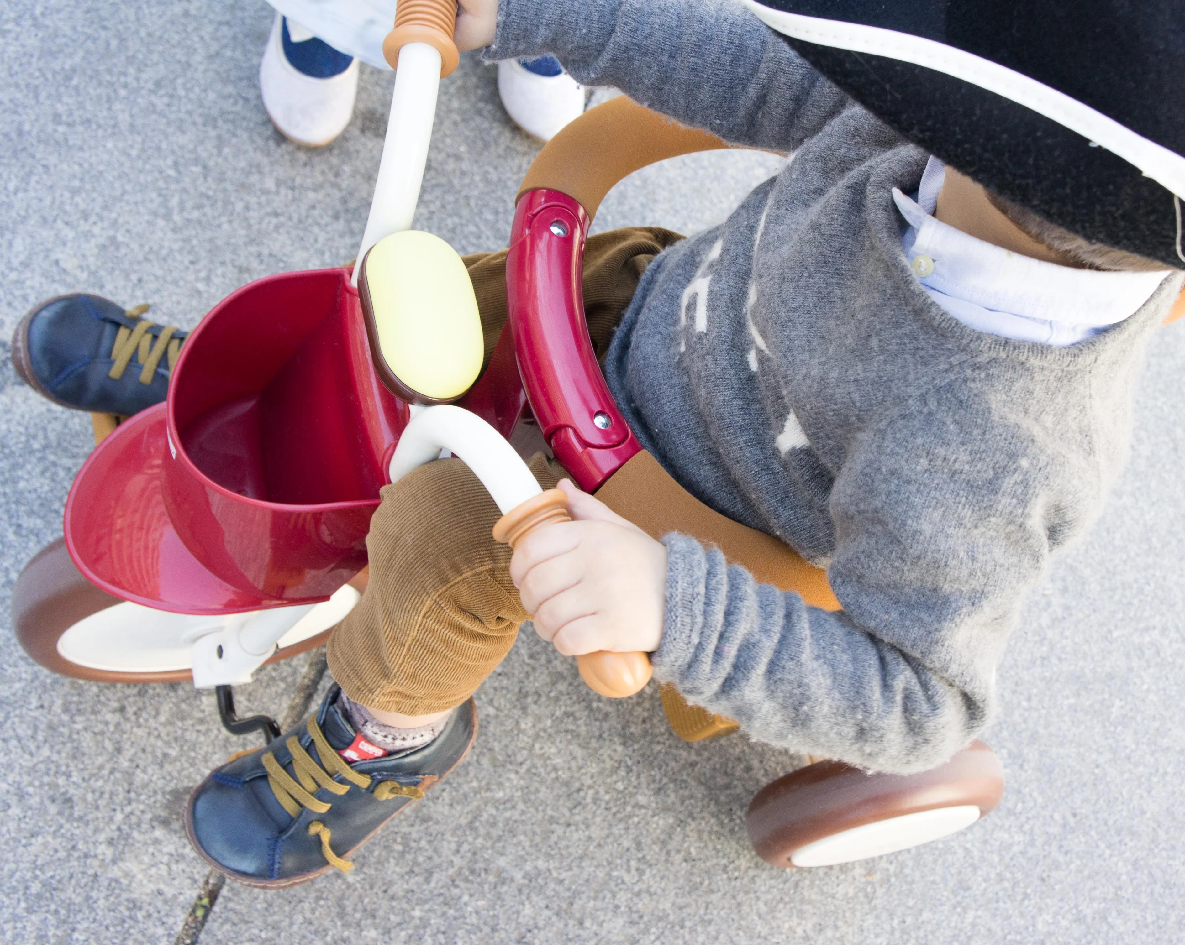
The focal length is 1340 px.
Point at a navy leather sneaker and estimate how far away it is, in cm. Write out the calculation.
Location: (313, 797)
Edge pixels: (194, 844), (476, 733)
Size in pixels = √((476 − 194)² + (844 − 733)²) = 303 px
Real size ≈ 15.5 cm
Distance = focal length × real size / size in pixels = 1340 × 15.5 / 303 = 68.5 cm
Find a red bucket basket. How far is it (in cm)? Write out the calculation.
Location: (245, 458)
Edge pixels: (134, 601), (359, 309)
Size in pixels = √((359 − 134)² + (601 − 309)²) = 369 px
Real size ≈ 17.0 cm
Distance = focal length × real size / size in pixels = 1340 × 17.0 / 369 = 61.7 cm
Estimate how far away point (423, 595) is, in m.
0.555
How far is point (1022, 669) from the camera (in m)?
0.845
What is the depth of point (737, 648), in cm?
51.6
